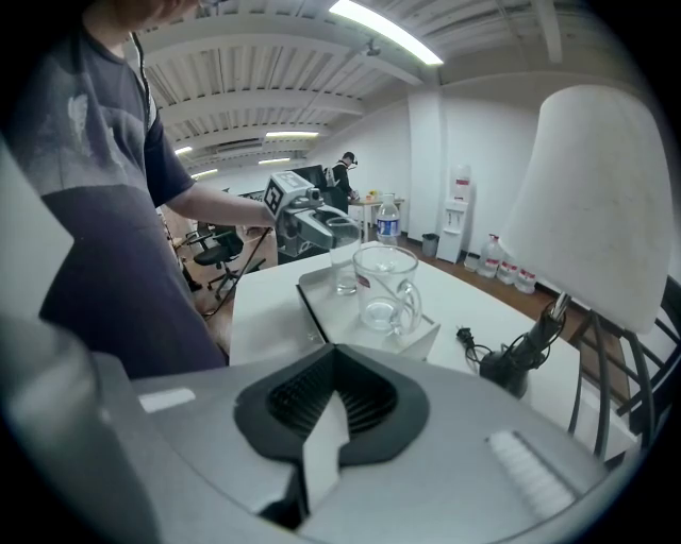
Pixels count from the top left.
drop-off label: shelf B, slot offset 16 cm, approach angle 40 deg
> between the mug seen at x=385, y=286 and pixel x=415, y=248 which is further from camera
Pixel x=415, y=248
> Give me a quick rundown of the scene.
A person in a dark T-shirt is using a hand-held gripper at a white table with clear glassware on a tray. A lamp with a white shade stands on the right with its cord bundled up. Behind them is a white-walled room with a water dispenser, large bottles and another person working at a table.
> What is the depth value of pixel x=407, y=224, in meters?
2.92 metres
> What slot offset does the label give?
16 cm
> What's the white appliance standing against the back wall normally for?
It's a water dispenser, used for serving drinking water.
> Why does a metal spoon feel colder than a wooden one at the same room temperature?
Metal conducts heat away from your skin faster than wood does.
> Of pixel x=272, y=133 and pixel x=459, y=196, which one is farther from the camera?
Pixel x=272, y=133
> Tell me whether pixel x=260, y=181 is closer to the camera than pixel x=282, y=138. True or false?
False
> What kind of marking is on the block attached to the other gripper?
Black-and-white square fiducial-style marker
